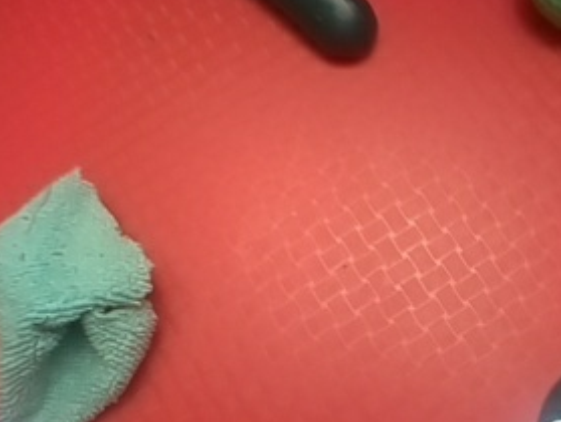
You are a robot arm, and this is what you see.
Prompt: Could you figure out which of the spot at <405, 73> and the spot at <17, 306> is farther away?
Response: the spot at <405, 73>

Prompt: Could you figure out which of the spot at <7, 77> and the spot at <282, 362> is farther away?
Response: the spot at <7, 77>

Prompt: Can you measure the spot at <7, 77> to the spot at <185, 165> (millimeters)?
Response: about 89 millimetres

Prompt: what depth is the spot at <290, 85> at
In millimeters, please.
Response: about 255 millimetres

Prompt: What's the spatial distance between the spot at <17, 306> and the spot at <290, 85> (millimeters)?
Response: about 128 millimetres

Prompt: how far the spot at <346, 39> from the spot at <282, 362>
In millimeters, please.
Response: about 119 millimetres

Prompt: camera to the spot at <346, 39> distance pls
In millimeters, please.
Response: about 244 millimetres

